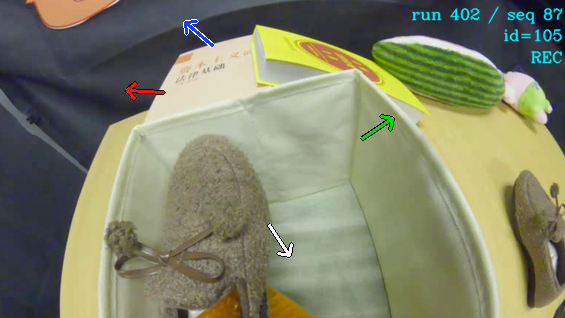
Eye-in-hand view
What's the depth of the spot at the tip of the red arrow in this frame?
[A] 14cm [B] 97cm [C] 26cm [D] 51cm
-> [D] 51cm
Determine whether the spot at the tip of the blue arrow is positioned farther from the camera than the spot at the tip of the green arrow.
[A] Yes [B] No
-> [A] Yes
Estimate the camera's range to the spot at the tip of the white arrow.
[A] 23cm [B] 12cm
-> [A] 23cm
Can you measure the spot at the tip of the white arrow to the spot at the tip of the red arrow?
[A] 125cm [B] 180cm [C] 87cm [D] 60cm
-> [D] 60cm
